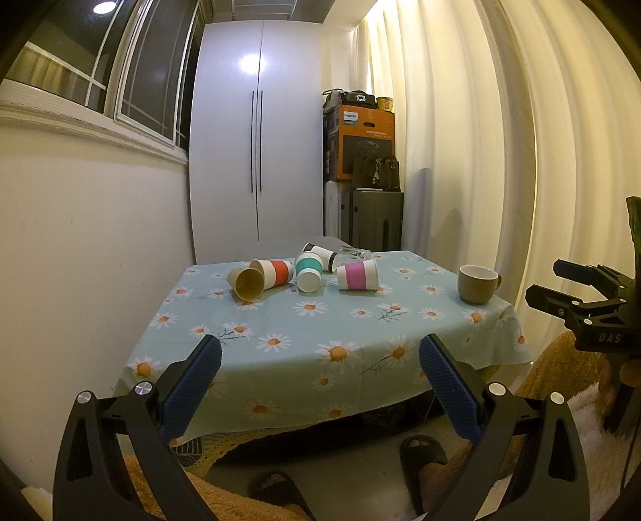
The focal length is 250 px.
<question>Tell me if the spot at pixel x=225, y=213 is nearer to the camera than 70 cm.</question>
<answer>No</answer>
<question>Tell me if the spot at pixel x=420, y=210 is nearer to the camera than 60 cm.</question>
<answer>No</answer>
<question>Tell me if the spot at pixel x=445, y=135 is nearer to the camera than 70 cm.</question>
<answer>No</answer>
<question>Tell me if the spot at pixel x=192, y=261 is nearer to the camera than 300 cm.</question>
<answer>Yes</answer>
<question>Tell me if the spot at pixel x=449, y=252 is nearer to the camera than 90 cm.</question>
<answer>No</answer>
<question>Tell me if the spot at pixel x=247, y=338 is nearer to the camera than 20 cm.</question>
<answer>No</answer>
